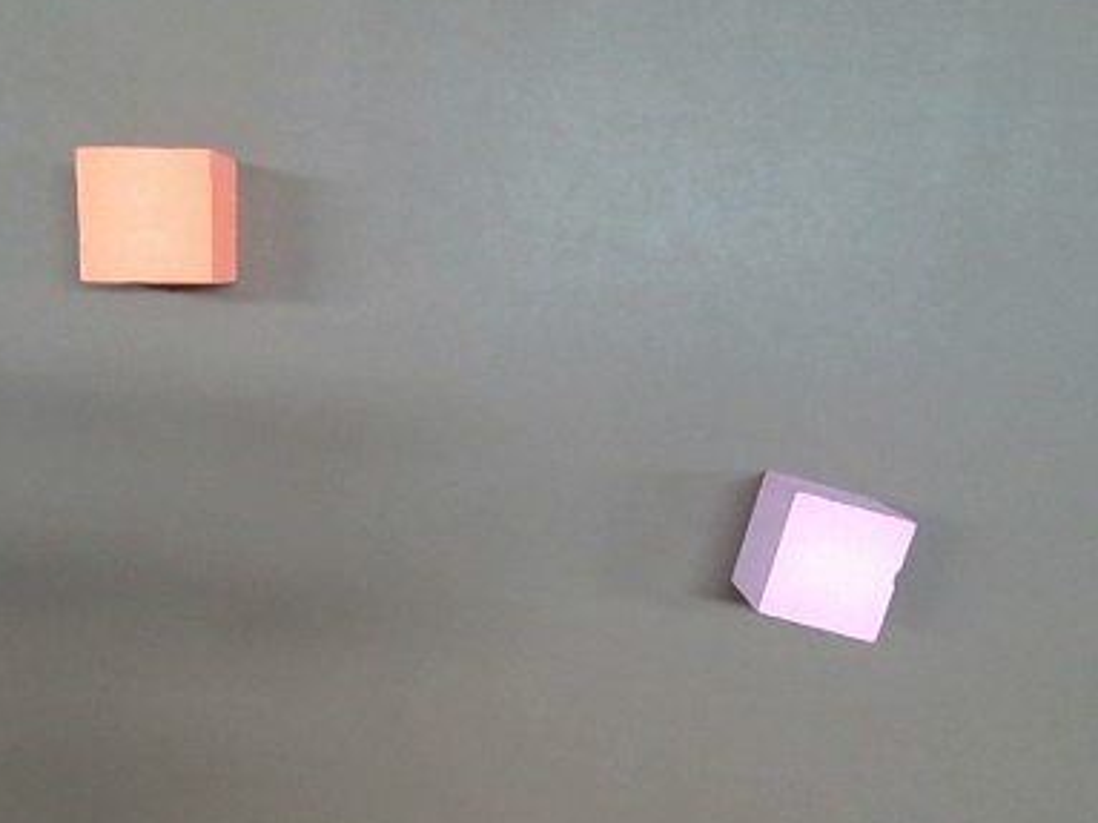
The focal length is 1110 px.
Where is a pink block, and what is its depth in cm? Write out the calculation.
Location: (824, 552)
Edge pixels: (745, 534), (893, 580)
Span in pixels = sqrt((893 - 745)**2 + (580 - 534)**2) = 155 px
True span ~ 7.3 cm
Depth = focal length * true span / span in pixels = 1110 * 7.3 / 155 = 52.3 cm
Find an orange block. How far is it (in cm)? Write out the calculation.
Location: (156, 207)
Edge pixels: (156, 150), (156, 282)
Span in pixels = 282 - 150 = 132 px
True span ~ 5.8 cm
Depth = focal length * true span / span in pixels = 1110 * 5.8 / 132 = 48.8 cm
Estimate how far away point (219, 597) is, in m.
0.604
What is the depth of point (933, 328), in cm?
55.4
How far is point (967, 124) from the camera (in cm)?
53.1
